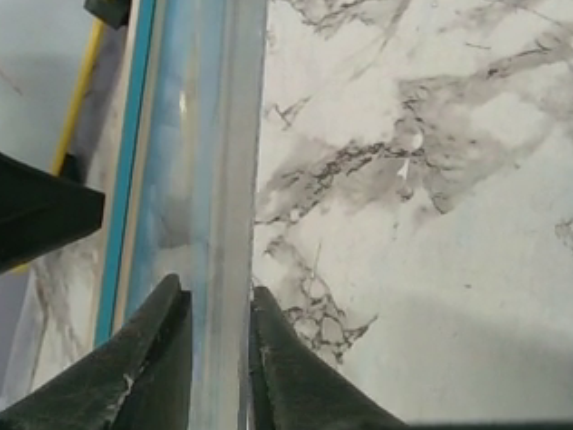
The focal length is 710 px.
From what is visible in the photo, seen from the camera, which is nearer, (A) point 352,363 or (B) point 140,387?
(B) point 140,387

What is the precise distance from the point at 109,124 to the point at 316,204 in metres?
0.281

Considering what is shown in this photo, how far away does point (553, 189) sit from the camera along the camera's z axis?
6.44 inches

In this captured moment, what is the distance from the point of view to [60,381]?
91 mm

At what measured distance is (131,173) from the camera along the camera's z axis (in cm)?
41.1

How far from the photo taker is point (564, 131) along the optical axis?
163mm

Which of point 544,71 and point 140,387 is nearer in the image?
point 140,387

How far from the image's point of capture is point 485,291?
17.7 cm

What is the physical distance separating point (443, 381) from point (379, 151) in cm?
7.3

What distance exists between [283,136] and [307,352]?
0.582 ft

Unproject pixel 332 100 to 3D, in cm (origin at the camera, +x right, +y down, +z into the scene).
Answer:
(1.6, -4.0, 24.8)

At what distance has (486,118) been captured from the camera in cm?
18.4

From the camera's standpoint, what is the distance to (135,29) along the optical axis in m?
0.406

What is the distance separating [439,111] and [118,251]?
0.257 meters

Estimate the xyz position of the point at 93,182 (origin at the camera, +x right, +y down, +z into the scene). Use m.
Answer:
(-0.139, -0.024, 0.503)

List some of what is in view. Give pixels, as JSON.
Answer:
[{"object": "thin clear pane", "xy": [238, 44]}]

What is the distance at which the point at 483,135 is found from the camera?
18.5 centimetres

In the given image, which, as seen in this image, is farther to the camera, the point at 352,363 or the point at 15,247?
the point at 15,247
